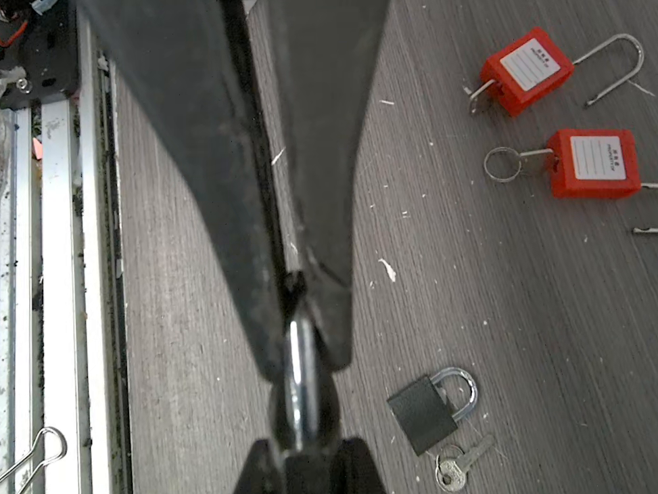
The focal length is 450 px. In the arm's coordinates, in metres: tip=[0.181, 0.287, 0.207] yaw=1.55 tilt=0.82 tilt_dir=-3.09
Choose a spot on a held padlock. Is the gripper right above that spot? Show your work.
Held padlock: at (299, 394)
Where the gripper would land: (302, 459)
Gap right in the picture ≈ 0.003 m
Gap up in the picture ≈ 0.013 m
Picture right, in the arm's axes = (cos(yaw), sin(yaw)) = (cos(1.55), sin(1.55)) = (0.021, 1.000)
Picture up, in the arm's axes = (-sin(yaw), cos(yaw)) = (-1.000, 0.021)
Move = gap right * picture right + gap up * picture up = 0.003 * (0.021, 1.000) + 0.013 * (-1.000, 0.021) = (-0.013, 0.003) m
Target = tip + move = (0.181, 0.287) + (-0.013, 0.003) = (0.168, 0.290) m
Length of the move = sqrt((-0.013)^2 + 0.003^2) = 0.013 m
Lined up (within 0.02 m)? 0.013 < 0.02, so yes
